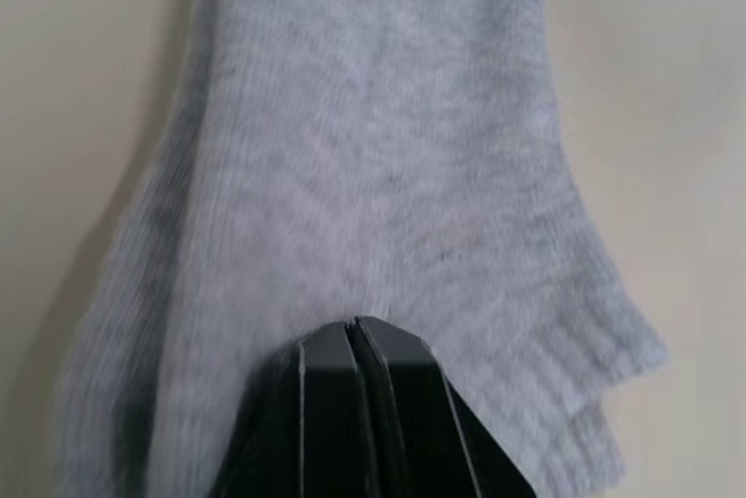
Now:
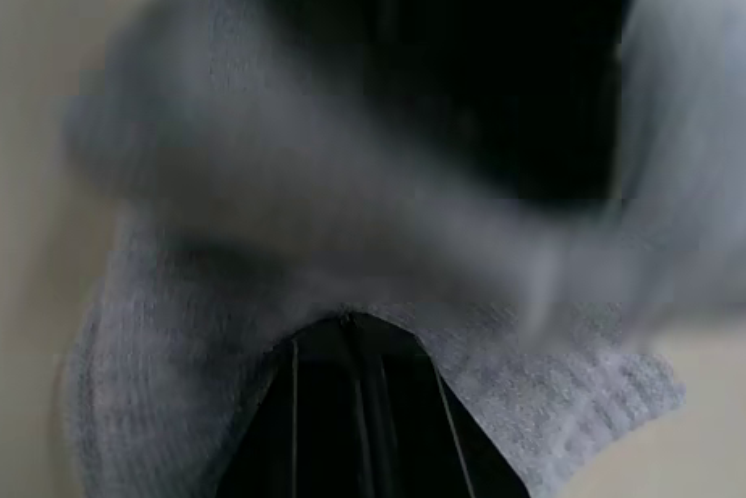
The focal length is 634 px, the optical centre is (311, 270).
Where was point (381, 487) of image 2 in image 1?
on the gripper
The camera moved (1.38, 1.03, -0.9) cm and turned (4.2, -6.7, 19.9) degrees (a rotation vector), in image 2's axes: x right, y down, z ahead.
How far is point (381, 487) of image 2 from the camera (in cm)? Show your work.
In image 1: it moves with the camera, so can't triangulate
Estimated depth ≈ 6.1 cm
